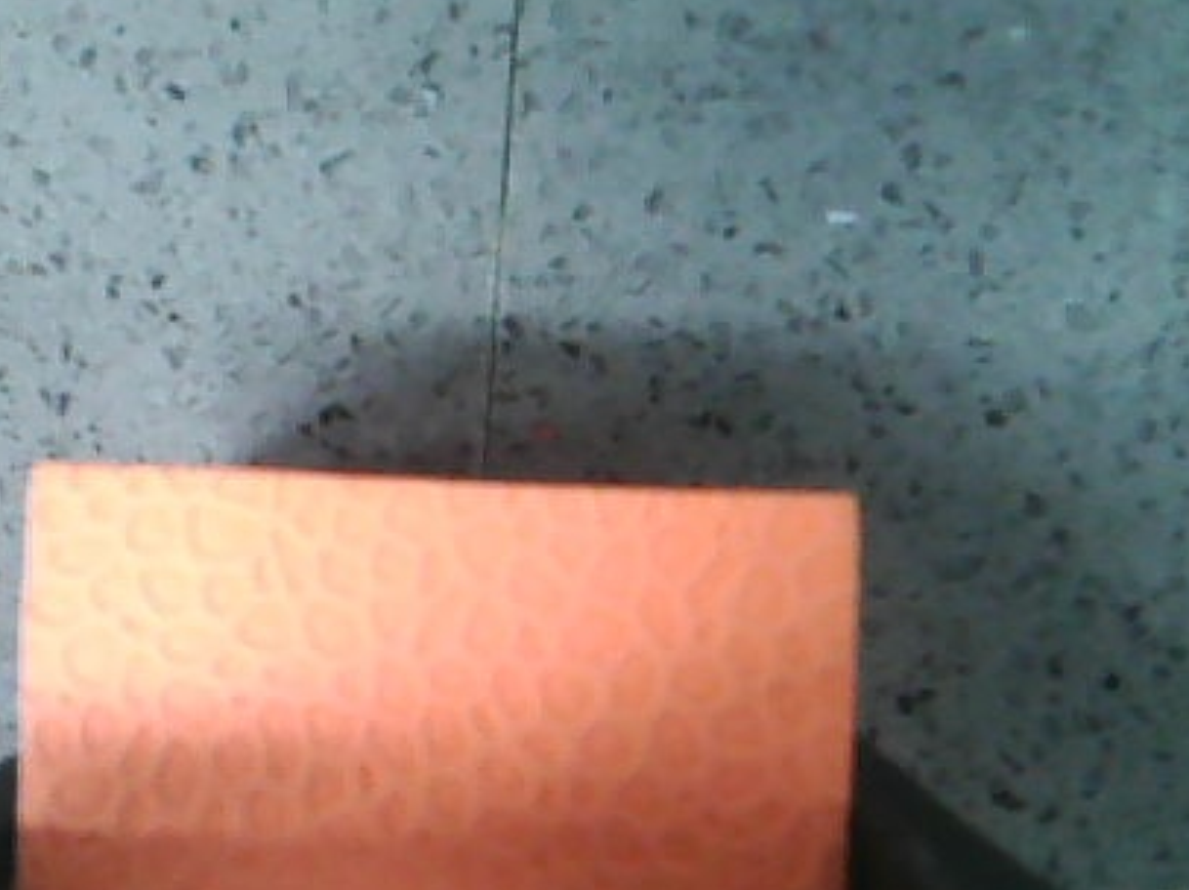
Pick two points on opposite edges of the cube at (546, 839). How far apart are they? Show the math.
Real size: about 5.7 cm
Edges: (18, 824), (846, 849)
Size in pixels = sqrt((846 - 18)^2 + (849 - 824)^2) = 828 px
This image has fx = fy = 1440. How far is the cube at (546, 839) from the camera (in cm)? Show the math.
Depth = focal length * real size / size in pixels = 1440 * 5.7 / 828 = 9.9 cm
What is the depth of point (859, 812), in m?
0.098
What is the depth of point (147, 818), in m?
0.101
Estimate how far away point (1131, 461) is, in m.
0.161
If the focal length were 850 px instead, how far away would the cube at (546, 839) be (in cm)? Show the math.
Depth = focal length * real size / size in pixels = 850 * 5.7 / 828 = 5.9 cm
